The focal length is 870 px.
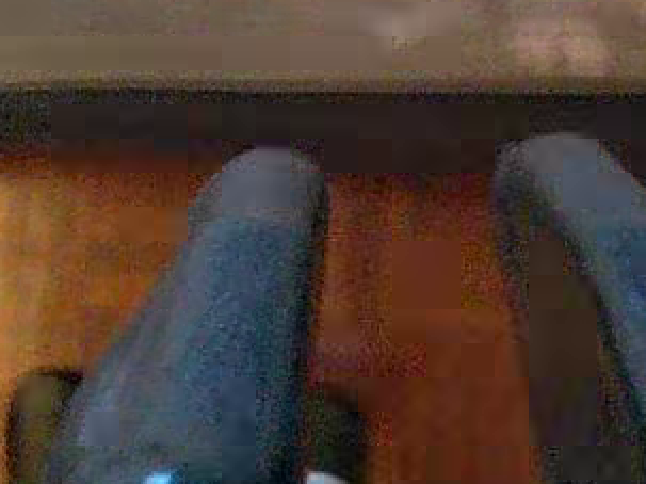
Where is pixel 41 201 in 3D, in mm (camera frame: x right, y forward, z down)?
(-228, 713, -34)

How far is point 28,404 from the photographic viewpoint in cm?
70.3

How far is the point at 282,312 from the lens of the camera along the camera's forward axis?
2.65 inches

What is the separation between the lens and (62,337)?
2.323 feet

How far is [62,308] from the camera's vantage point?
2.316 ft

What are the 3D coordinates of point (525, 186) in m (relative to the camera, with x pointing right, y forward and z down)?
(0.021, 0.087, -0.006)

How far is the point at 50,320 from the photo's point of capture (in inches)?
27.84

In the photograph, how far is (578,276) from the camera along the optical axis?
72 mm

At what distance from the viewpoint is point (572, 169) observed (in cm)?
8.5

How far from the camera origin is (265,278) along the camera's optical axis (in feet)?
0.23

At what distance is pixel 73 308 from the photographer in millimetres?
706

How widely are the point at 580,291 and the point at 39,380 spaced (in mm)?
690

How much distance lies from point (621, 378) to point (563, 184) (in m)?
0.02

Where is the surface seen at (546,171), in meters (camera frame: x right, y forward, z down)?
(0.022, 0.085, -0.007)
